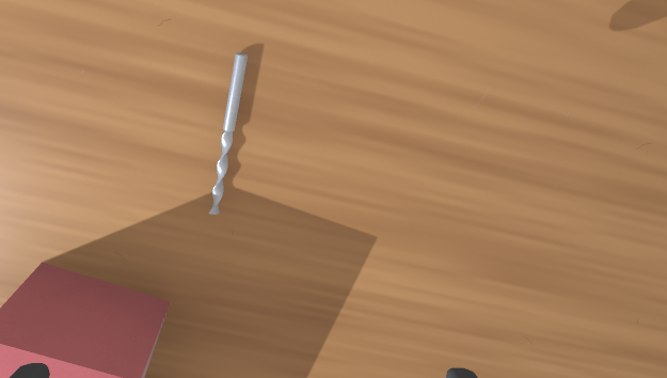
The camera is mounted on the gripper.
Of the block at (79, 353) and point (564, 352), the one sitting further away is point (564, 352).
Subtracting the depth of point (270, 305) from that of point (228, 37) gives -36 millimeters.
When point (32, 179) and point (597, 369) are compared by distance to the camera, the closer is point (32, 179).
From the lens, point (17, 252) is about 164 millimeters away.
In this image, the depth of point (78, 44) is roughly 141 millimeters.
